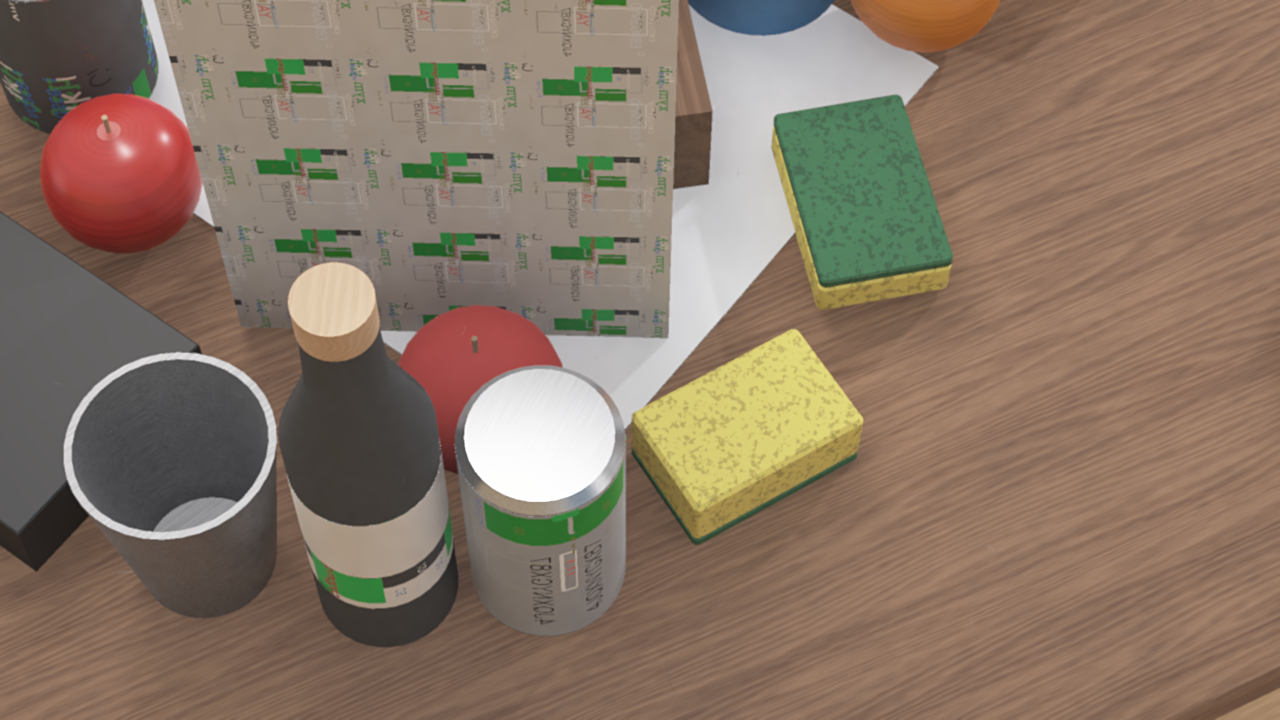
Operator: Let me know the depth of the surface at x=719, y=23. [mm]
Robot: 1178 mm.
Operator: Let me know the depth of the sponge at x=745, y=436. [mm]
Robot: 1028 mm.
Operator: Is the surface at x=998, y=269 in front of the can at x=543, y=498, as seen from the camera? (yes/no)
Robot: No.
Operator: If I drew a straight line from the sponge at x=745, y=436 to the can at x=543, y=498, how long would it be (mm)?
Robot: 140 mm.
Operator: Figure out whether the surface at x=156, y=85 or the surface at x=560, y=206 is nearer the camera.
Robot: The surface at x=560, y=206.
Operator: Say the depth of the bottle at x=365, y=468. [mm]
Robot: 888 mm.
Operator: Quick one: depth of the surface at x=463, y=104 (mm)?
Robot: 941 mm.
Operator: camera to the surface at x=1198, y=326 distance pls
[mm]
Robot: 1098 mm.
